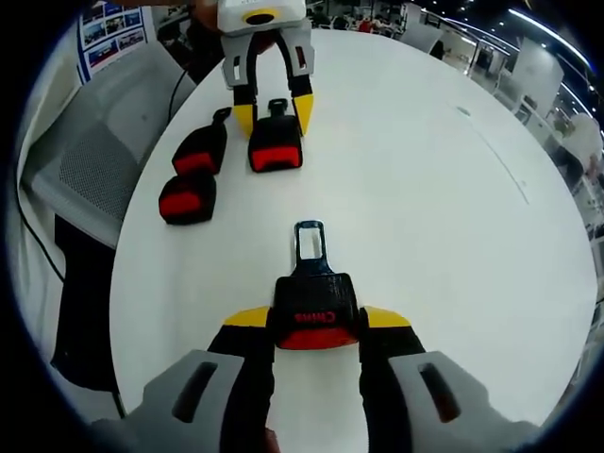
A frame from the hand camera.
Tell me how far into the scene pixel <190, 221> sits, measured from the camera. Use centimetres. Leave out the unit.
15.5
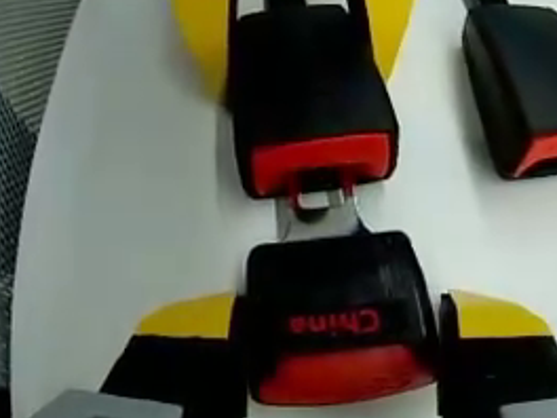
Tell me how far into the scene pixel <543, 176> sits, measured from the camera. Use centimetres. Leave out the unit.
14.4
